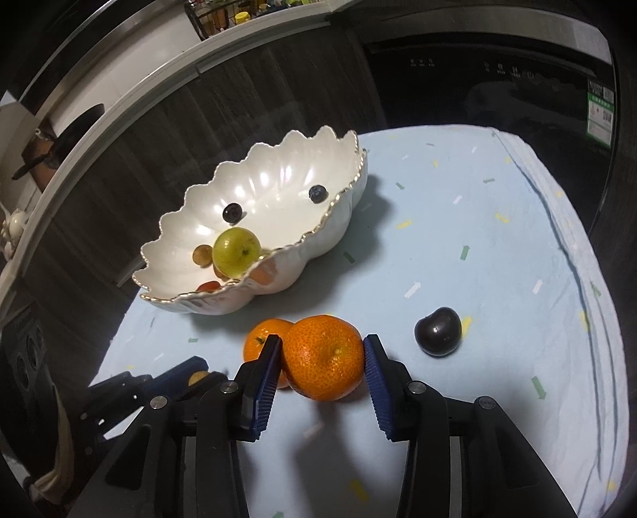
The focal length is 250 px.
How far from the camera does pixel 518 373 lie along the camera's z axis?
3.84 inches

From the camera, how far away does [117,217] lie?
489 millimetres

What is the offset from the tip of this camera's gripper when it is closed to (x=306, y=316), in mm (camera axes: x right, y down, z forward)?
(-12, -5, 58)

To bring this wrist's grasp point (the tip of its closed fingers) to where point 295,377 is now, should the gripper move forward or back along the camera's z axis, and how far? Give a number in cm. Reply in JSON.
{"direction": "back", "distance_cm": 2.4}

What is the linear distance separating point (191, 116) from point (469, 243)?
613mm

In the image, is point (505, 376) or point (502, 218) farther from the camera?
point (502, 218)

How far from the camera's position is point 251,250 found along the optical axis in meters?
0.214

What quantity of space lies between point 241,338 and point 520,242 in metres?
0.244

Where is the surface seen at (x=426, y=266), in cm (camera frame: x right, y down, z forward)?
(8.0, -0.6, 17.2)

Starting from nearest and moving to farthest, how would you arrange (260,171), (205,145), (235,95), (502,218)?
1. (502,218)
2. (260,171)
3. (235,95)
4. (205,145)

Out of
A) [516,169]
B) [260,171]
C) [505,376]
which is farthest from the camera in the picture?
[260,171]

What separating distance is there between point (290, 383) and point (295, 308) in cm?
9.1

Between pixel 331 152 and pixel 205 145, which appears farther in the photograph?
pixel 205 145

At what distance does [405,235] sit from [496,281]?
88mm

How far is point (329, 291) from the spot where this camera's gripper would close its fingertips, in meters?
0.070

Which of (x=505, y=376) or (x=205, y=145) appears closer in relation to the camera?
(x=505, y=376)

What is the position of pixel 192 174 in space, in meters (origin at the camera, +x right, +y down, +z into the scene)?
(-0.328, -0.256, 0.530)

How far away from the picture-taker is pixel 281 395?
15.0 cm

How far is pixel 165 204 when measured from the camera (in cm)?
54.2

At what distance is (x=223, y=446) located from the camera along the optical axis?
0.162ft

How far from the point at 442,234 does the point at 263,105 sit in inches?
21.57

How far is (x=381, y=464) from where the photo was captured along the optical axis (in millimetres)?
101

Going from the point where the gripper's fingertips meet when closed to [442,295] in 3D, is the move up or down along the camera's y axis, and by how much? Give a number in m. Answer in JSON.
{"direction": "up", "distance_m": 0.022}

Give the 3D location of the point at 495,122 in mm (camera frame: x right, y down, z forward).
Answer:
(307, -268, 286)

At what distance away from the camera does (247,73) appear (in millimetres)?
417

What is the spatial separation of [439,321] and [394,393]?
6.4cm

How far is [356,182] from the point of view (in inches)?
6.98
